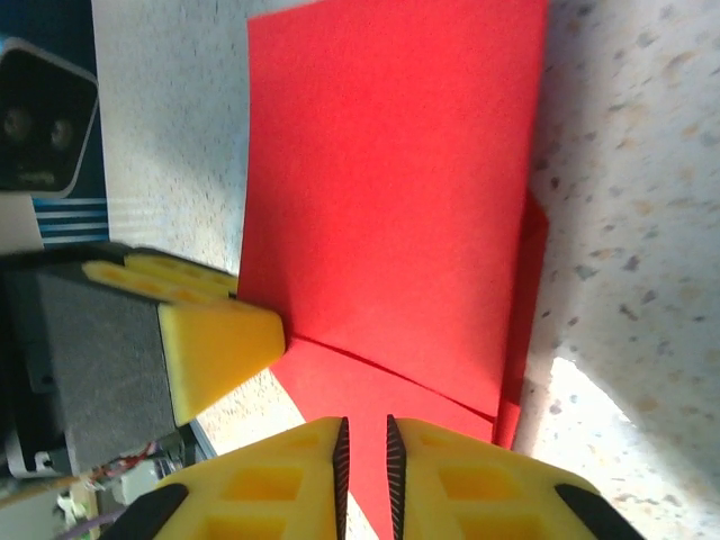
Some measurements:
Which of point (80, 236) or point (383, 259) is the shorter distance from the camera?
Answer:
Point (383, 259)
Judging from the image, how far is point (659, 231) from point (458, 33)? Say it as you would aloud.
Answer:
Six centimetres
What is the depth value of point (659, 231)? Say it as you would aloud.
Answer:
Eight centimetres
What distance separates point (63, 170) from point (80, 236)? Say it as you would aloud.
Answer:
Fifty-seven centimetres
